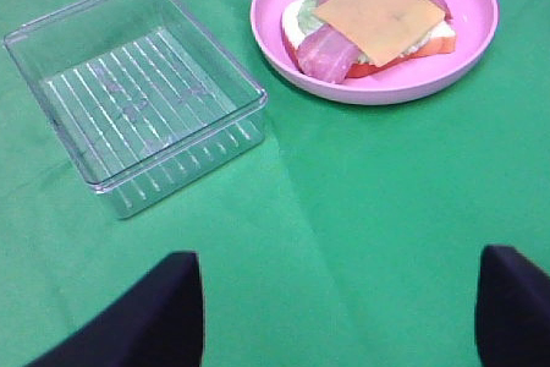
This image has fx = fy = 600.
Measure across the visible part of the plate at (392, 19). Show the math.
Actual span ≈ 20.8 cm
Edge pixels: (251, 19), (498, 19)
Apparent span = 498 - 251 = 247 px
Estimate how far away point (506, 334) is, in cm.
10.3
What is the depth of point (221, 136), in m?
0.427
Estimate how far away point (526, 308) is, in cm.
9.4
